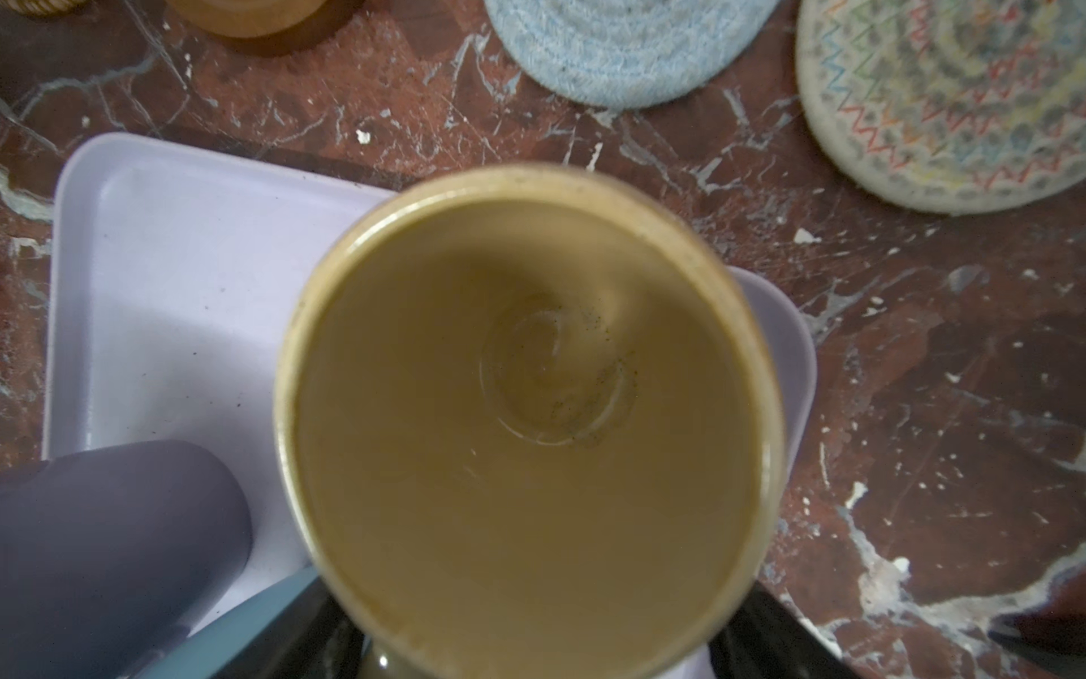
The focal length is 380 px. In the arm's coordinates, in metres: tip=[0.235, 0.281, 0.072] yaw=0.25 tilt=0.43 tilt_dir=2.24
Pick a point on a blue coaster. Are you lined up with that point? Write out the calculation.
Blue coaster: at (616, 52)
Spot straight below the gripper: (552, 462)
Gap right in the image ~ 0.023 m
Gap up in the image ~ 0.142 m
Image right, in the arm's axes = (cos(yaw), sin(yaw)) = (cos(0.25), sin(0.25)) = (0.969, 0.247)
Image up, in the arm's axes = (-sin(yaw), cos(yaw)) = (-0.247, 0.969)
Move = gap right * image right + gap up * image up = 0.023 * (0.969, 0.247) + 0.142 * (-0.247, 0.969) = (-0.013, 0.143) m
New position = tip + move = (0.235, 0.281) + (-0.013, 0.143) = (0.222, 0.424) m
Distance to move = sqrt((-0.013)**2 + 0.143**2) = 0.144 m
Lined up (within 0.02 m)? 0.144 >= 0.02, so no
